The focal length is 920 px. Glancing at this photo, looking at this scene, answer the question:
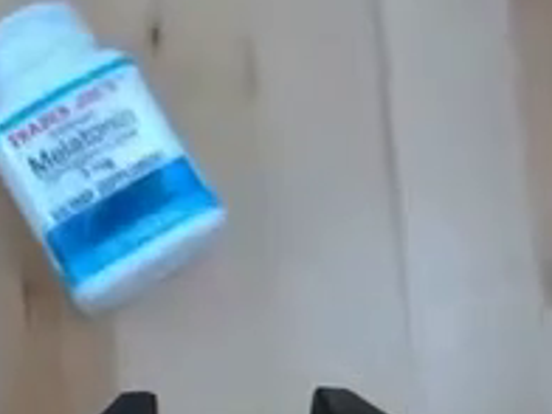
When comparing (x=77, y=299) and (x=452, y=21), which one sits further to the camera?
(x=452, y=21)

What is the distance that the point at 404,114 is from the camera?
313 millimetres

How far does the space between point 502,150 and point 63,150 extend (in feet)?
0.483

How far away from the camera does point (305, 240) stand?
11.63 inches

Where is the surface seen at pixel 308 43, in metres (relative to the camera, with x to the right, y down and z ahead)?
(0.010, -0.054, 0.315)

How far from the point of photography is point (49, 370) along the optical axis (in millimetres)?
271

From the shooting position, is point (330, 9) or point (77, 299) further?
point (330, 9)

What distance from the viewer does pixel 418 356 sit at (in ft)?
0.954

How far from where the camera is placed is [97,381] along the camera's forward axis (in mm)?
272

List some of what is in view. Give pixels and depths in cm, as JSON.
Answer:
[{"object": "bottle", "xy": [97, 195], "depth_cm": 24.9}]

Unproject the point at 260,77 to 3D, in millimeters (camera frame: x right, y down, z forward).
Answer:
(-6, -42, 309)

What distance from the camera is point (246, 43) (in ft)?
1.022

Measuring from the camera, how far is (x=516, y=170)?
12.35 inches

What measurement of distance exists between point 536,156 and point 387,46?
0.200 feet

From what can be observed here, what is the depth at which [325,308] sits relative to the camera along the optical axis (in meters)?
0.290

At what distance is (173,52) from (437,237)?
10.6cm

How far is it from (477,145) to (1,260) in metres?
0.160
